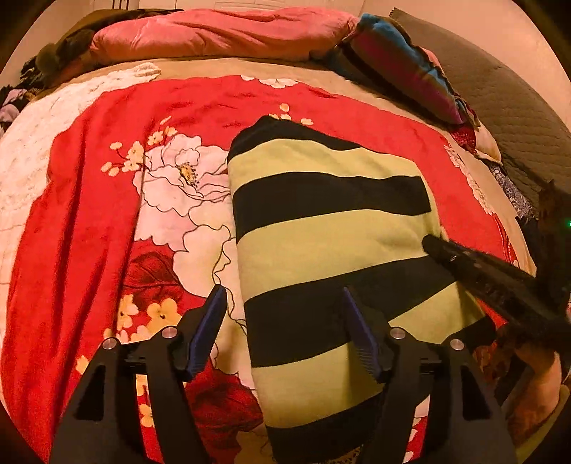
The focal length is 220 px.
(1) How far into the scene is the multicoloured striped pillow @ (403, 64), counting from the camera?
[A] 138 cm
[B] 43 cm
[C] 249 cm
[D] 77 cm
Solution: B
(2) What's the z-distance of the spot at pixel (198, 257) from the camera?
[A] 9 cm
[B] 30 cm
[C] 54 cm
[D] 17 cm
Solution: D
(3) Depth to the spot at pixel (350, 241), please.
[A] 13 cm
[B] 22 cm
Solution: A
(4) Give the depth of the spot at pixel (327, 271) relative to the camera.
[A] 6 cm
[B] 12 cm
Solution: B
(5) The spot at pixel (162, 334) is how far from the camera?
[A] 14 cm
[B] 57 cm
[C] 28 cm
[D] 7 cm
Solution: D
